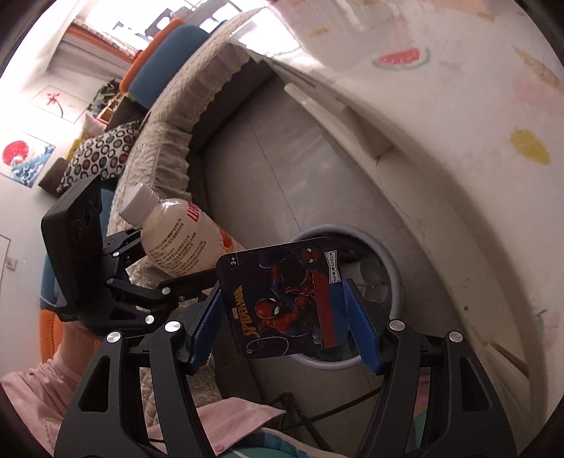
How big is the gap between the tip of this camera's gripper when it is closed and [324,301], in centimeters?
3.2

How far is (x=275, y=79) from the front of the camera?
0.999m

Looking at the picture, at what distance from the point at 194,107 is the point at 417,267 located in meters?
1.142

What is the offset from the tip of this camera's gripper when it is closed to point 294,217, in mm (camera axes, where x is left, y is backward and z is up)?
(-28, -555, 76)

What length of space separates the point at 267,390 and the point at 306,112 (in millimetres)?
1035

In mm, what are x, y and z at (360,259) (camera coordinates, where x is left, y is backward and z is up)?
(-139, -381, -55)

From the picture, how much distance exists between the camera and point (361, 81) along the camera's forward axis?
0.144 m

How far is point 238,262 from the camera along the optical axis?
0.101 m

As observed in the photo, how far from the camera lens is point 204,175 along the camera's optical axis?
42.54 inches

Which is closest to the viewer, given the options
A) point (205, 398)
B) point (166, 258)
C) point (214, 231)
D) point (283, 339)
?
point (283, 339)

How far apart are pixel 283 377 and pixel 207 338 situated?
0.623m

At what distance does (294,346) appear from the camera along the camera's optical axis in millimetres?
99

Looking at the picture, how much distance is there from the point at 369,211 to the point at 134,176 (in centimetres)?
80.2

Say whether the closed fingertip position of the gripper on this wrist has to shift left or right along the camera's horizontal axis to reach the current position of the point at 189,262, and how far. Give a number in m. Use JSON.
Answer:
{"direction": "left", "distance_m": 0.067}

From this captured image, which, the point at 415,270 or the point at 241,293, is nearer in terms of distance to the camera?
the point at 241,293

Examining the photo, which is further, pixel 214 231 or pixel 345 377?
pixel 345 377

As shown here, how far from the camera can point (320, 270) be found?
0.342 feet

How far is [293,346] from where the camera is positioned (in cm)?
9.9

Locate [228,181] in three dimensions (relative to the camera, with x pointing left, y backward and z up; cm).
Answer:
(25.5, -94.6, 21.9)

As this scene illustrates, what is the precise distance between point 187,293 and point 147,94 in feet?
5.922

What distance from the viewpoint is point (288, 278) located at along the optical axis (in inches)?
4.05

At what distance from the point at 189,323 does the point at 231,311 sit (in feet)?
0.087

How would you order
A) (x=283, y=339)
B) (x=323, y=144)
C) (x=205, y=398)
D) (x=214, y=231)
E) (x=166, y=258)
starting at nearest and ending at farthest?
(x=283, y=339), (x=166, y=258), (x=214, y=231), (x=205, y=398), (x=323, y=144)

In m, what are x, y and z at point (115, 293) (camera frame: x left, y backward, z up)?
(0.124, -0.117, -0.046)

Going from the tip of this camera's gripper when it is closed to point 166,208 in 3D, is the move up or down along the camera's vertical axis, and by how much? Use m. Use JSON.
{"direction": "up", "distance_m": 0.051}

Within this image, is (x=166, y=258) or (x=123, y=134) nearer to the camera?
(x=166, y=258)

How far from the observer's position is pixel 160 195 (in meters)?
0.617
